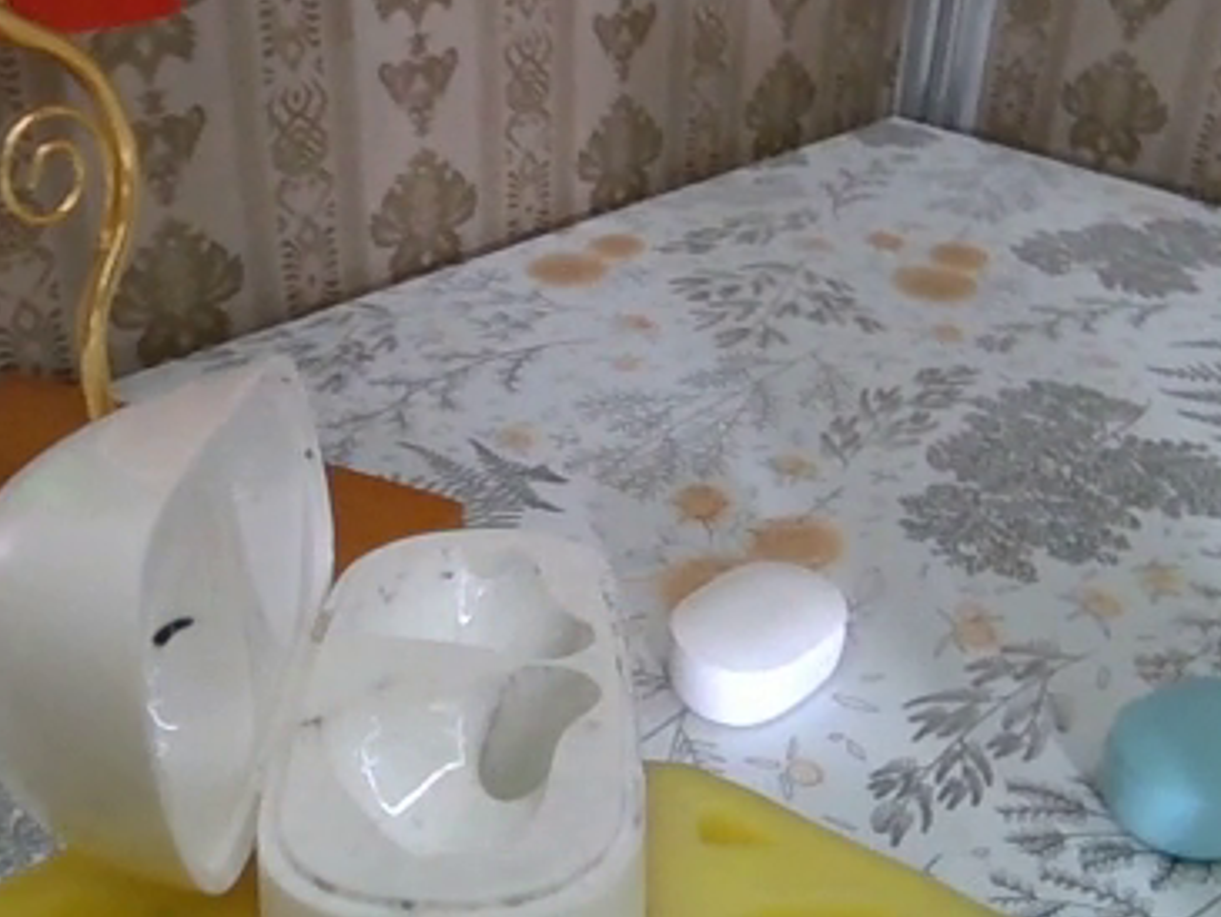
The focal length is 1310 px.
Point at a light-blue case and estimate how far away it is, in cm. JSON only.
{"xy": [1212, 761], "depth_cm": 33.0}
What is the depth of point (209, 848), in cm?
6.4
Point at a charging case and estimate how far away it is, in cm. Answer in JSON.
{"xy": [449, 851], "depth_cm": 6.3}
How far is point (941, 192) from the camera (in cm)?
75.2
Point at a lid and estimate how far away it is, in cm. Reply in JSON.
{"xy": [138, 620], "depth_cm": 6.0}
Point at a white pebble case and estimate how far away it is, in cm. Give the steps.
Pixel: (761, 644)
Endpoints: (670, 644), (844, 644)
Size in pixels = 844 − 670 = 174 px
Real size ≈ 5.3 cm
Distance = focal length × real size / size in pixels = 1310 × 5.3 / 174 = 39.9 cm
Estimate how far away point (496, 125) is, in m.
0.680
